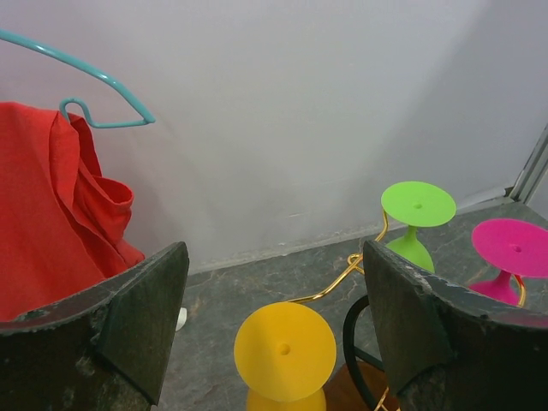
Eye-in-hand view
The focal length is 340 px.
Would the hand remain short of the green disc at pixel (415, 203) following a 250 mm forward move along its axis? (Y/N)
N
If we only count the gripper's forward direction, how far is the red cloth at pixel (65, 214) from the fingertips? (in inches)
4.8 in
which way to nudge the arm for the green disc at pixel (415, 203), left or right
Right
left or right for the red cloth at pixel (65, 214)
Left
